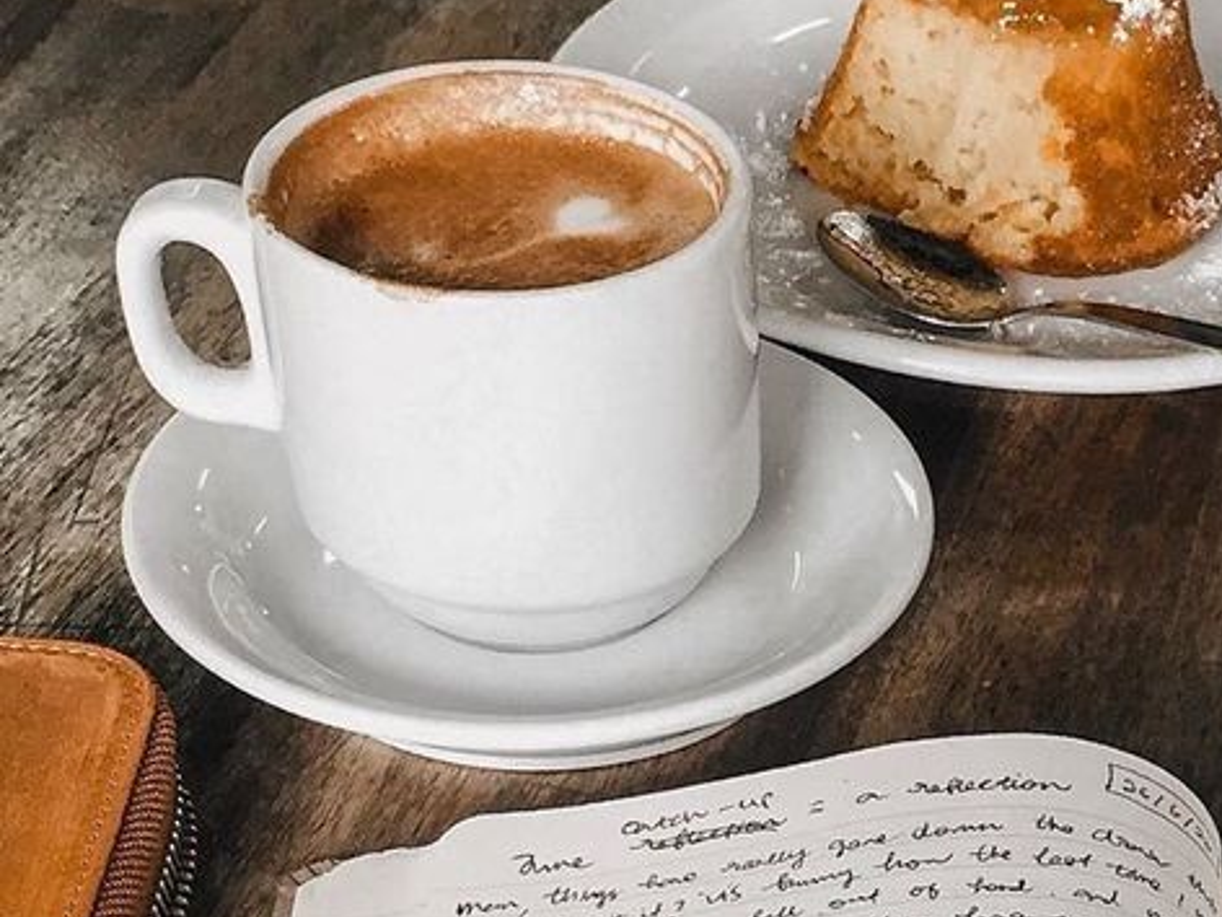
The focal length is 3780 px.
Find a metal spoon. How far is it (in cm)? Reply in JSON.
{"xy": [987, 296], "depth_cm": 69.1}
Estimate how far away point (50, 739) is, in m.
0.565
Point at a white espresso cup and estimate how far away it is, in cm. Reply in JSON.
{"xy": [488, 387], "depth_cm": 57.0}
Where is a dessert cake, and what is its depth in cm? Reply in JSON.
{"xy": [1026, 89], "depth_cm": 71.0}
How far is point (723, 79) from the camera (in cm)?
75.6
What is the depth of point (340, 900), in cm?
56.4
